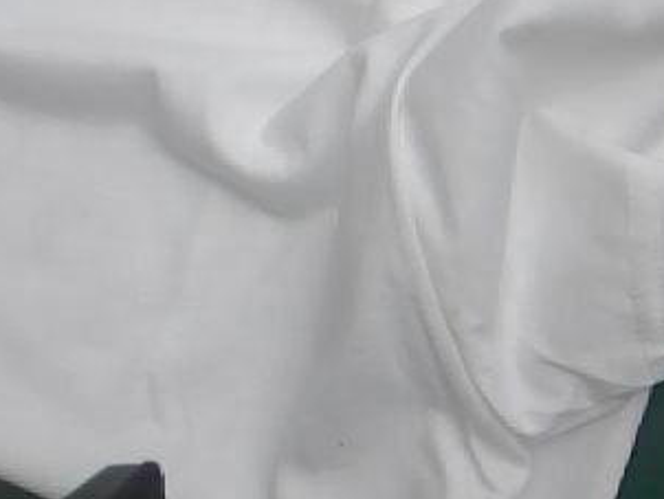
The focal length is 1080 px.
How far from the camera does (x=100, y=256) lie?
33.9cm

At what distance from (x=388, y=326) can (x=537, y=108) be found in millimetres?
69

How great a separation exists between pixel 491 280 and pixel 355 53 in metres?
0.08

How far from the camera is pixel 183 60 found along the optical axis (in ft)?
1.10

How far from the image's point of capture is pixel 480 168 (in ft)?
0.87

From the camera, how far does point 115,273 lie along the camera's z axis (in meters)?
0.34

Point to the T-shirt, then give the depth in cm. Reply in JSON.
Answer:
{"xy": [295, 152], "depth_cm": 31.6}

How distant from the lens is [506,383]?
0.28 meters

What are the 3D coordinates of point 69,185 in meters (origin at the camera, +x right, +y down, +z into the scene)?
(-0.080, -0.020, 0.345)

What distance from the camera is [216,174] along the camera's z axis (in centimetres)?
33.1

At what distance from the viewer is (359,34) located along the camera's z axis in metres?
0.33

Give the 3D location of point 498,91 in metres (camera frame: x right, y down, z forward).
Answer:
(0.040, -0.038, 0.260)

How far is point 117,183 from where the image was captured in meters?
0.34

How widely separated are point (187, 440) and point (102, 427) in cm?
2.7

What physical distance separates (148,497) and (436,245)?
16.5 centimetres
